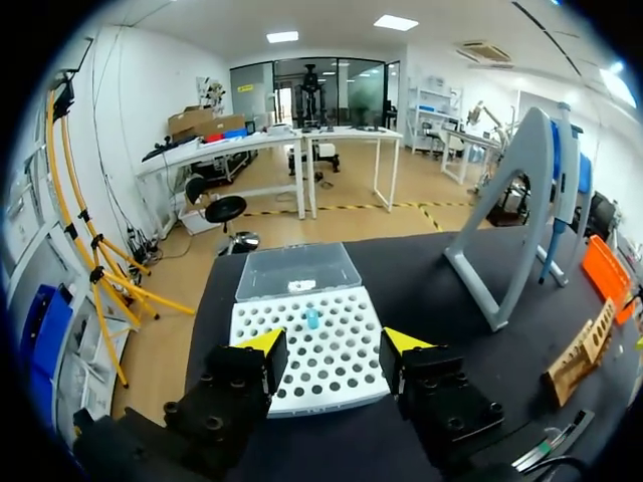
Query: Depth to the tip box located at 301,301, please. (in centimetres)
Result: approx. 18.9 cm
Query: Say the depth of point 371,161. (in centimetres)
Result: approx. 321.6 cm
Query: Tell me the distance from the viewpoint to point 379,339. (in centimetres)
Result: approx. 16.1 cm
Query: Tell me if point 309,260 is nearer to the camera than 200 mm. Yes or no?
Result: no
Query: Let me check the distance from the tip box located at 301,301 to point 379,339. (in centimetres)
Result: approx. 7.6 cm
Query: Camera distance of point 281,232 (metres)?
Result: approx. 1.731 m
